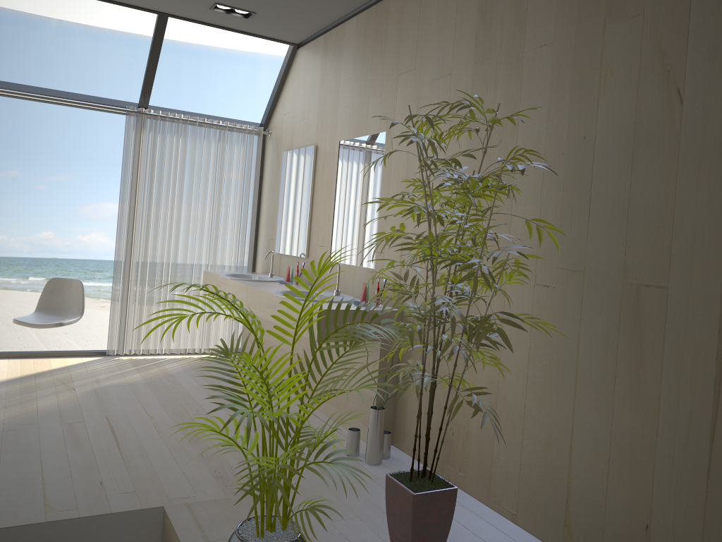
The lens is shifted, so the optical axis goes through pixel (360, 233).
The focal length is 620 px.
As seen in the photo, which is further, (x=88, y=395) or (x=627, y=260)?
(x=88, y=395)

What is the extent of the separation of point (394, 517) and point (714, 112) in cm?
183

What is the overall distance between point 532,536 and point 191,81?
14417 millimetres

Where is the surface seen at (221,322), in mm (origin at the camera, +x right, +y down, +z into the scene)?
(-1267, 802, 5652)

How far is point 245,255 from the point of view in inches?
226

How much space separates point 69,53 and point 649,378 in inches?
593

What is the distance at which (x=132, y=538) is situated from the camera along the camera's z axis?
2.53 m

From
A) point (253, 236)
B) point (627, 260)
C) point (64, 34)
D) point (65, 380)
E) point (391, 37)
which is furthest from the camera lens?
point (64, 34)

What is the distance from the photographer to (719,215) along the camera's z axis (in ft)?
6.56

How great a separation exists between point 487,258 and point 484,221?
98 centimetres

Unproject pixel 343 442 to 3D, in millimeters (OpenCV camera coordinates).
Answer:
(-99, 1191, 3567)

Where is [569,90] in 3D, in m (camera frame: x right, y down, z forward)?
(0.87, -0.59, 2.60)

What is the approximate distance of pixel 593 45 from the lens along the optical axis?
250 cm

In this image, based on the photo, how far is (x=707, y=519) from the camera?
196 centimetres

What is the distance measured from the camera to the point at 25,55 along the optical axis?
45.5 ft

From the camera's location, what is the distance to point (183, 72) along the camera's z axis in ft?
49.7

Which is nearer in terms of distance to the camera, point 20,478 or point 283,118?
point 20,478

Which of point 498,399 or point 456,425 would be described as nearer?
point 498,399

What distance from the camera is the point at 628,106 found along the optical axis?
2.33 metres

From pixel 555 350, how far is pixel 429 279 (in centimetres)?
95

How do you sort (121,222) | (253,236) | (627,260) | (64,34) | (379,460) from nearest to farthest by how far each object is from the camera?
(627,260) → (379,460) → (121,222) → (253,236) → (64,34)

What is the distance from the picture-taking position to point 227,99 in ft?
50.6

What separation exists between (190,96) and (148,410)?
12.5m
